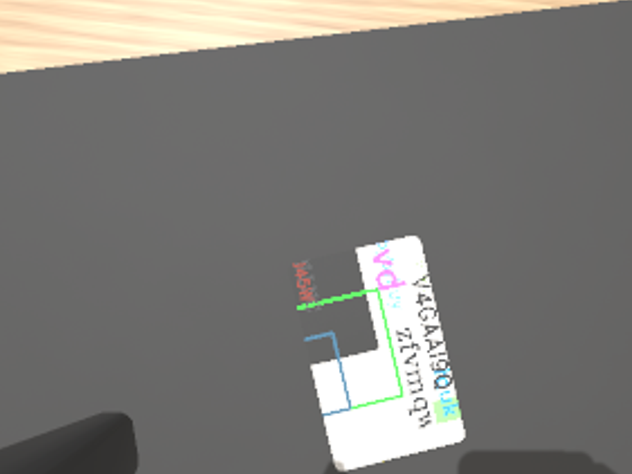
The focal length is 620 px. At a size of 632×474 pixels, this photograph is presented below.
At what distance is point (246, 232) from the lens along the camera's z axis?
254mm

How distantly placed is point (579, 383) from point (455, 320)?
0.191 feet

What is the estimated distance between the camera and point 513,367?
0.243 m

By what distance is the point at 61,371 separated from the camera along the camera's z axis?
25.6cm

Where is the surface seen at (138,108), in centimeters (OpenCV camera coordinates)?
(-6.7, -4.9, 26.0)

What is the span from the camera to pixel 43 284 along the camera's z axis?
0.258 m

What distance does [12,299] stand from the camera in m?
0.259

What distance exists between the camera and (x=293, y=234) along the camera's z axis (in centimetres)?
25.3

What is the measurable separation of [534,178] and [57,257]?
0.191 meters

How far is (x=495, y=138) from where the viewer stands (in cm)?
24.9

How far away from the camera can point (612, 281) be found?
242 millimetres

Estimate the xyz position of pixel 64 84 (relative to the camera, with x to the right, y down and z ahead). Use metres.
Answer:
(-0.095, -0.058, 0.262)
